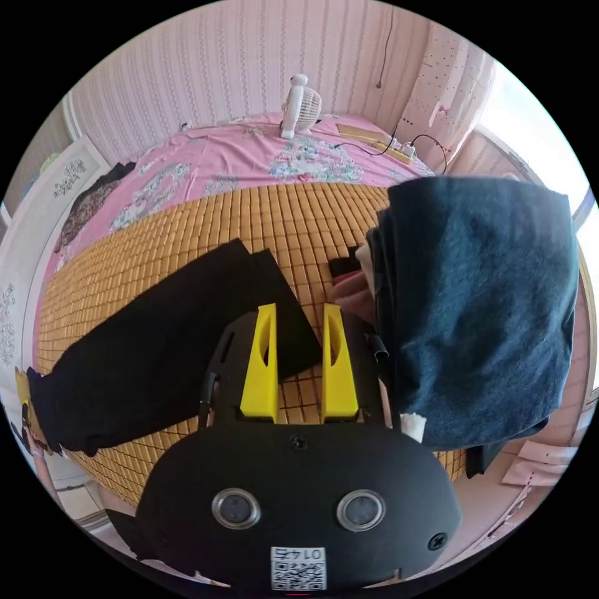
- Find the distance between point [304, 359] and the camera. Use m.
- Roughly 0.307 m.
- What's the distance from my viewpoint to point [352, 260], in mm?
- Roughly 331 mm.
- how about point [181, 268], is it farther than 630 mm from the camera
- No.
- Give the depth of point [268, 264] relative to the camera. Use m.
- Roughly 0.362 m.
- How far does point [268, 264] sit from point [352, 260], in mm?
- Roughly 173 mm.
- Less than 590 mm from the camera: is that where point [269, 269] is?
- Yes.
